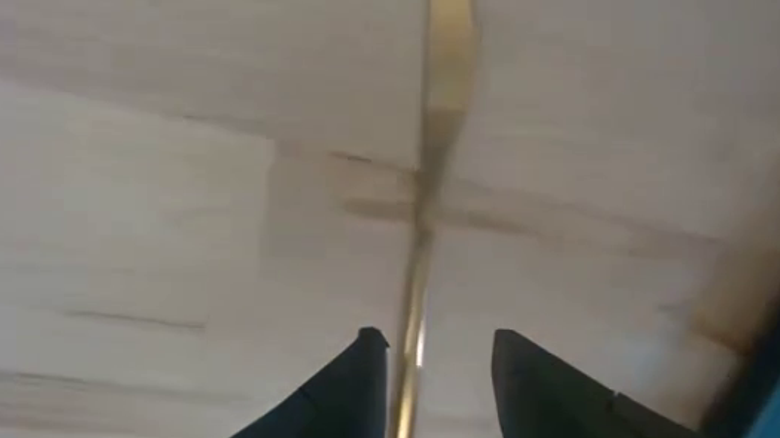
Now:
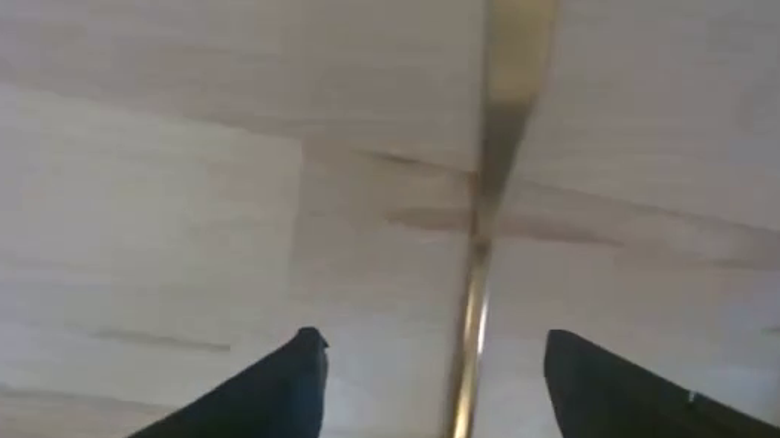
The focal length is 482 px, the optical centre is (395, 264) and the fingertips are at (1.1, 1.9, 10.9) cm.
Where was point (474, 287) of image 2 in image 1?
[417, 271]
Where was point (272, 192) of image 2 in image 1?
[244, 184]
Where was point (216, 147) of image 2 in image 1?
[196, 145]
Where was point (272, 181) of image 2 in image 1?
[244, 175]
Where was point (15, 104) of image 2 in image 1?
[17, 101]
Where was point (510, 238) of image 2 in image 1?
[447, 226]
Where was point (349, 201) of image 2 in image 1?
[311, 193]
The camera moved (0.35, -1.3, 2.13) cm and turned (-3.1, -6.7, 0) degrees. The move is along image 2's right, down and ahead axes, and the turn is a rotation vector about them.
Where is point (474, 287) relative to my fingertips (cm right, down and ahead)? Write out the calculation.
In image 1: (417, 271)
Lens distortion: small
With the camera's turn undone = (417, 271) rotated by (3.1, 6.7, 0) degrees = (474, 245)
Disparity in y = 245 - 287 = -42 px
Pixels from centre = 245 - 264 = -19 px
Depth = (focal length * move down - pixels from centre * move ahead) / disparity = (482 * (-1.3) - (-19) * 2.13) / (-42) = (-626.6 - (-40.47)) / (-42) = -586.13 / (-42) = 14.0 cm
Right of the camera = (x - centre x) * depth / focal length = (474 - 395) * 14.0 / 482 = 2.3 cm
Down from the camera = (y - centre y) * depth / focal length = (287 - 264) * 14.0 / 482 = 0.7 cm
Offset = (right, down, depth) - fingertips = (2.3, 0.7, 14.0) - (1.1, 1.9, 10.9) = (1.2, -1.2, 3.1) cm
If I closed now, would that point be between the fingertips? no
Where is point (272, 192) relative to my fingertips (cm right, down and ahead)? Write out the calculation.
In image 1: (244, 184)
Lens distortion: small
With the camera's turn undone = (244, 184) rotated by (3.1, 6.7, 0) degrees = (303, 160)
Disparity in y = 160 - 192 = -32 px
Pixels from centre = 160 - 264 = -104 px
Depth = (focal length * move down - pixels from centre * move ahead) / disparity = (482 * (-1.3) - (-104) * 2.13) / (-32) = (-626.6 - (-221.52)) / (-32) = -405.08 / (-32) = 12.7 cm
Right of the camera = (x - centre x) * depth / focal length = (272 - 395) * 12.7 / 482 = -3.2 cm
Down from the camera = (y - centre y) * depth / focal length = (192 - 264) * 12.7 / 482 = -1.9 cm
Offset = (right, down, depth) - fingertips = (-3.2, -1.9, 12.7) - (1.1, 1.9, 10.9) = (-4.3, -3.8, 1.8) cm
If I closed now, would that point be between the fingertips? no
